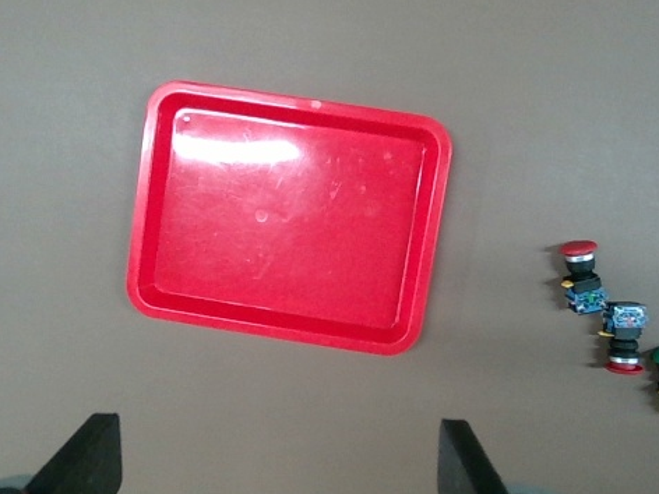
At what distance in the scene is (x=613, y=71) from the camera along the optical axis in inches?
23.56

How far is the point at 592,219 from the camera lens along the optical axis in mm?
617

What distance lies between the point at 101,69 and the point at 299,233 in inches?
11.58

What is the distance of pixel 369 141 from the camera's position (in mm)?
609

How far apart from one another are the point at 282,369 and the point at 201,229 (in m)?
0.19

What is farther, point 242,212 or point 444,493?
point 242,212

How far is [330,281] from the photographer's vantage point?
2.057ft

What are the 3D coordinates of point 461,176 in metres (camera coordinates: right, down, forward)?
(0.148, -0.080, 0.614)

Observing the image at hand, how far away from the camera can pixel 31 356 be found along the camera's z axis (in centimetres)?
64.4

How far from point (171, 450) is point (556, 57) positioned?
63.8 cm

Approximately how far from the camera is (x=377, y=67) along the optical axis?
602mm

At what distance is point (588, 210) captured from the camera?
0.62 metres

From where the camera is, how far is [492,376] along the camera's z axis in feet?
2.09

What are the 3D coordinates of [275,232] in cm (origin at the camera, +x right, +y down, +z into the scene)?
(-6.2, -1.7, 62.3)

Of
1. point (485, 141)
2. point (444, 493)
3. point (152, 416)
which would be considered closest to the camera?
point (444, 493)

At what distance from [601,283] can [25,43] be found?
27.56 inches

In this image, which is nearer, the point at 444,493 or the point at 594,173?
the point at 444,493

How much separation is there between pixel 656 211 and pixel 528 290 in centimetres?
16.7

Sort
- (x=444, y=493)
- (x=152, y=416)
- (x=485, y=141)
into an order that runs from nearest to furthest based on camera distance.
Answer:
(x=444, y=493), (x=485, y=141), (x=152, y=416)

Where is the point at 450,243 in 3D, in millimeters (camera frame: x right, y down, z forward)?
(137, -4, 622)

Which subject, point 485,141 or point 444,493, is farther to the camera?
point 485,141

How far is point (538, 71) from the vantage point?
60.0cm

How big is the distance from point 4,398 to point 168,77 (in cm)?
43.9
